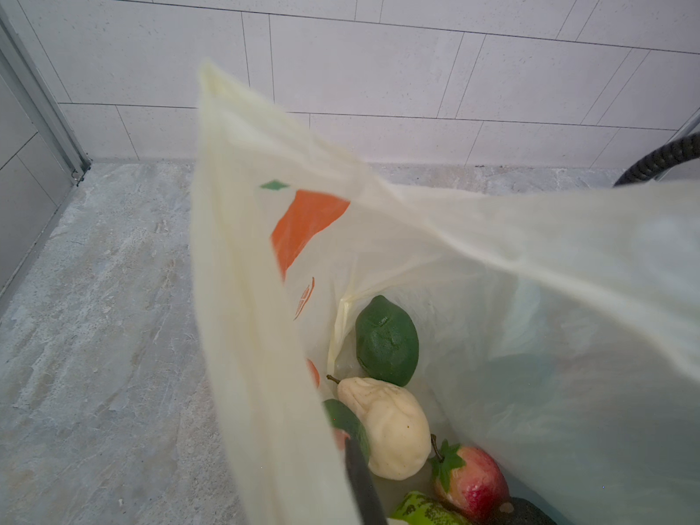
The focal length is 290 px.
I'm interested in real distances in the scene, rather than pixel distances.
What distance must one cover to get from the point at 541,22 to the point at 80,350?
723mm

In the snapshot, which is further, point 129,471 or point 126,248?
point 126,248

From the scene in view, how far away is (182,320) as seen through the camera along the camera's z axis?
316 millimetres

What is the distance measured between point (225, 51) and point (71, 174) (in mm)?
284

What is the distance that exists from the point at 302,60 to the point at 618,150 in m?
0.660

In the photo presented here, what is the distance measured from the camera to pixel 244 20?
16.90 inches

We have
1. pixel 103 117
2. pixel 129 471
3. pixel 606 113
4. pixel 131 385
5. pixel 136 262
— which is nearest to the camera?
pixel 129 471

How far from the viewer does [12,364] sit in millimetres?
268

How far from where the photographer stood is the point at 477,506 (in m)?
0.203

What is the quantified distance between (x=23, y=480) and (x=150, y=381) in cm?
10.3

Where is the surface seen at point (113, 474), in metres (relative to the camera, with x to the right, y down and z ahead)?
(-0.195, 0.163, 0.228)

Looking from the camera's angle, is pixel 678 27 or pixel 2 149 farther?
pixel 678 27

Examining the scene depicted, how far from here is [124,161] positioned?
46.0cm

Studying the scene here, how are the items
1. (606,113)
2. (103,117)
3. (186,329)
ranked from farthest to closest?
(606,113)
(103,117)
(186,329)

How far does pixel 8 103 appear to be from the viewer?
1.139ft

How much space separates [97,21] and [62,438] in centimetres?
49.2

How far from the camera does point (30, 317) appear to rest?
297mm

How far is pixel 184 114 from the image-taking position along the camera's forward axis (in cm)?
49.1

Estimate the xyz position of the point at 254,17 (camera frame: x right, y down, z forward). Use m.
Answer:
(-0.138, -0.329, 0.427)

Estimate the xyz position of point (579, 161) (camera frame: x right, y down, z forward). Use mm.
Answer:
(487, -200, 644)

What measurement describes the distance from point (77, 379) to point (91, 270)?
129 millimetres

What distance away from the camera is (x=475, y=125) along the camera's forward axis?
1.855ft
